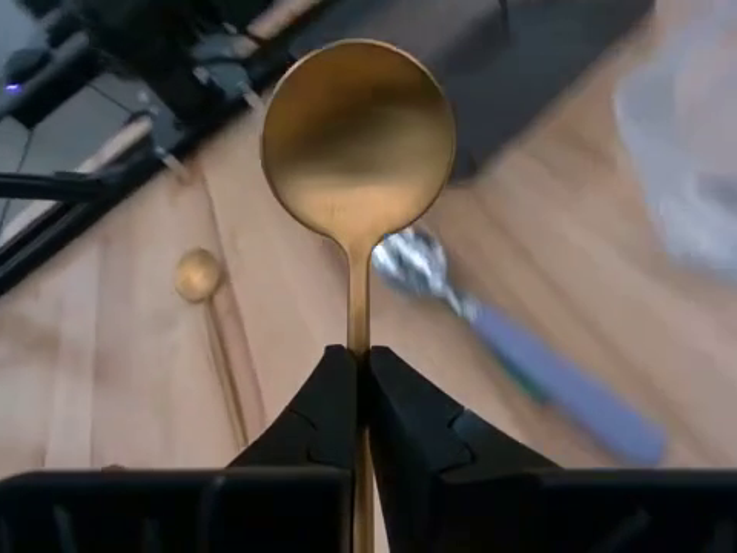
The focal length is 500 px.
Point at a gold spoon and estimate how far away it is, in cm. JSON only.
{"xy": [356, 140], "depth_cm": 10.4}
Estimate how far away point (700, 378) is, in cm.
18.5
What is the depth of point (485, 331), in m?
0.228
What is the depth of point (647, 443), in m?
0.178
